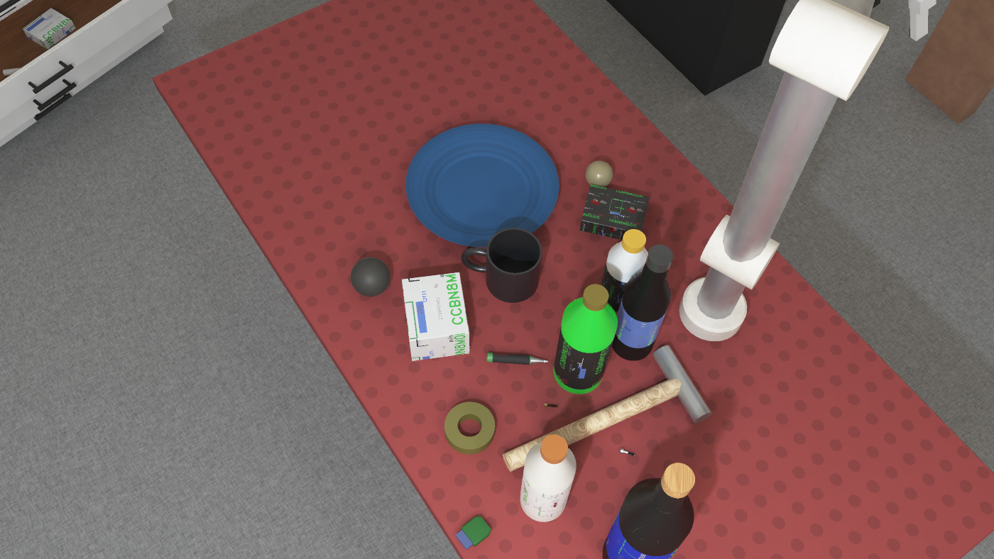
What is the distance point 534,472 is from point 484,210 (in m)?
0.487

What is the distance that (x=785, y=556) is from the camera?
45.10 inches

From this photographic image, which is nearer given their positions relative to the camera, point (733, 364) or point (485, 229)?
point (733, 364)

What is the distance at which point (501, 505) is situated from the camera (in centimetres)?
117.0

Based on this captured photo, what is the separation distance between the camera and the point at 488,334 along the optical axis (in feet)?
4.249

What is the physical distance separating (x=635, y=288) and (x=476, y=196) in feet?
1.182

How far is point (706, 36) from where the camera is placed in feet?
7.454

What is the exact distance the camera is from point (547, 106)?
4.965ft

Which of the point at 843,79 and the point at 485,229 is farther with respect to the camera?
the point at 485,229

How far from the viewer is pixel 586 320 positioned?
1.106 meters

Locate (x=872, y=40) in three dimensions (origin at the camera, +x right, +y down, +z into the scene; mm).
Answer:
(313, -199, 761)

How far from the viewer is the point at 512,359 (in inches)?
49.70

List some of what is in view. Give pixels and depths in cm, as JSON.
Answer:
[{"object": "mug", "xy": [509, 258], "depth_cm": 135.6}, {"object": "bottle", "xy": [547, 479], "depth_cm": 103.8}]

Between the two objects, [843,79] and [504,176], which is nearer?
[843,79]

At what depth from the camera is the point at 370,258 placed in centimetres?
129.5

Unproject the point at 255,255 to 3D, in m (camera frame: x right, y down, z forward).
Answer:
(-0.559, -0.057, 2.119)

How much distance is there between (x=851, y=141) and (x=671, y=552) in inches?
64.96

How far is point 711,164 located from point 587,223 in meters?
1.022
